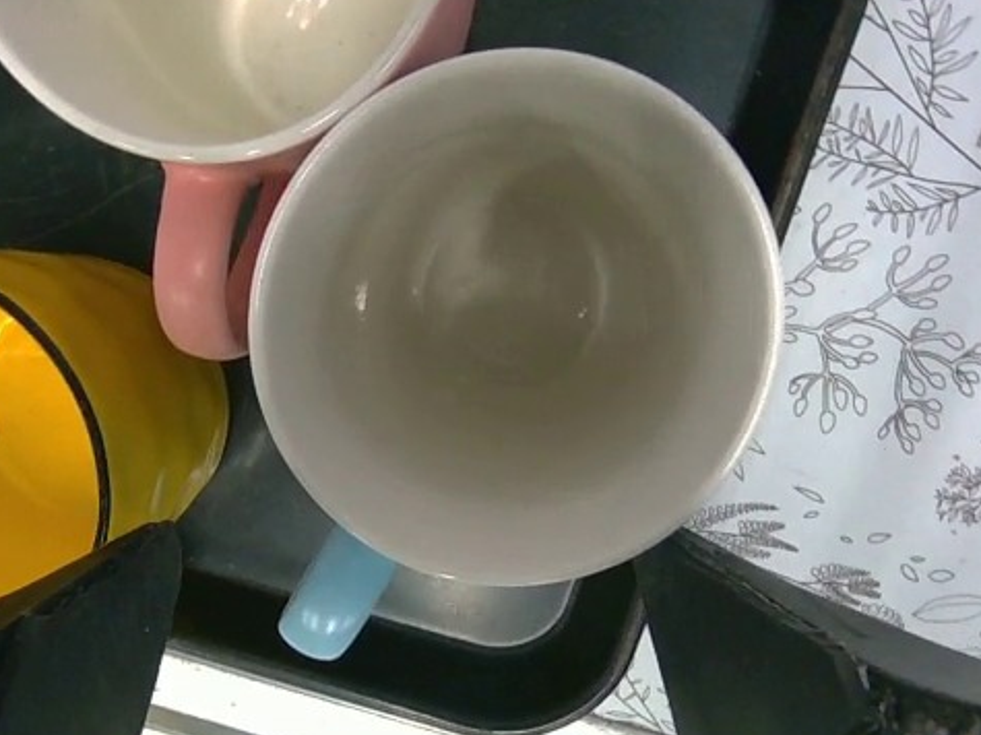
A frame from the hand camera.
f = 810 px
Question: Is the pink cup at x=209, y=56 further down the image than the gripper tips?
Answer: No

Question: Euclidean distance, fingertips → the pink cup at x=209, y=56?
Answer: Around 135 millimetres

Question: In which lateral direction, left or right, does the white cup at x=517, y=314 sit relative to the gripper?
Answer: Right

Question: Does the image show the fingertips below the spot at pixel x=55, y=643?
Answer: No

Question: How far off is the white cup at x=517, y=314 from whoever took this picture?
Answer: Around 180 millimetres

